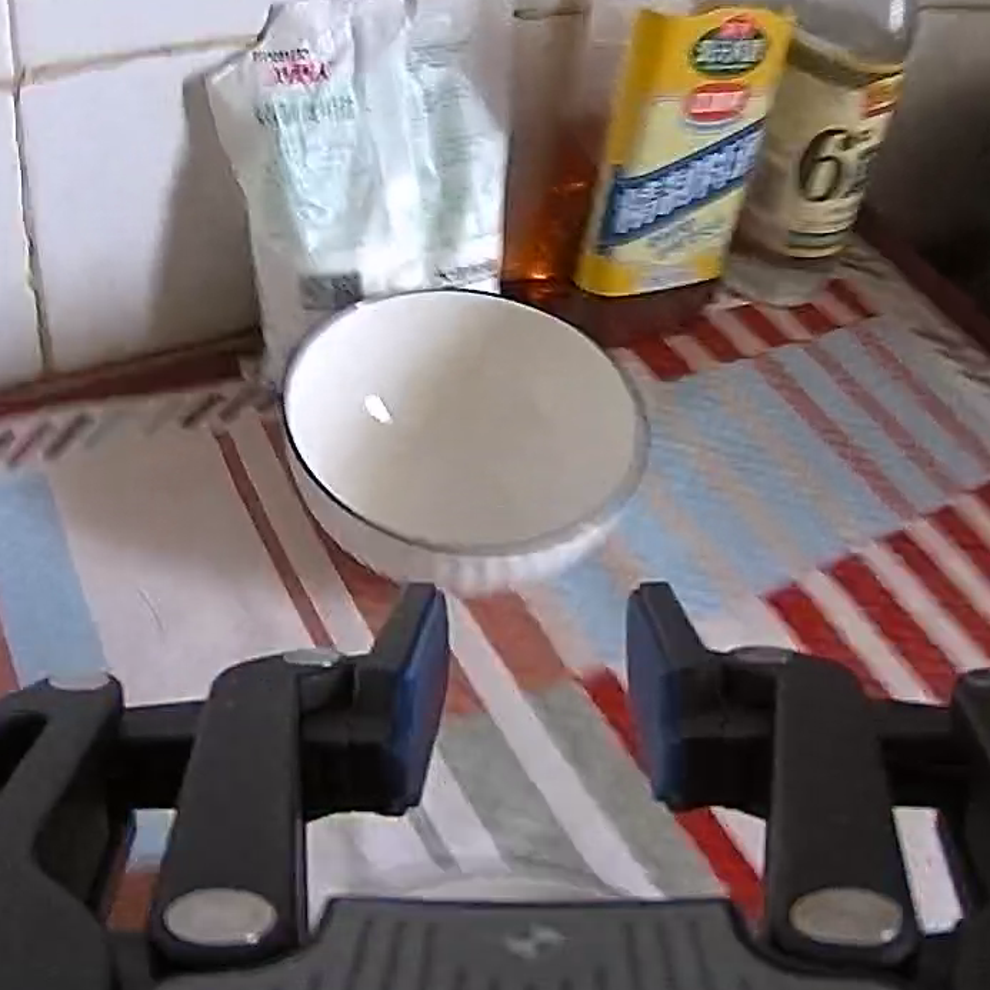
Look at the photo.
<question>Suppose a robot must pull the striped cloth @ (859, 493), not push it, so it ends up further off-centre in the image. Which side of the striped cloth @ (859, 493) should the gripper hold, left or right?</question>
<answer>right</answer>
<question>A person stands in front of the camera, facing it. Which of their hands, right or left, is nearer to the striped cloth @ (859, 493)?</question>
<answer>left</answer>
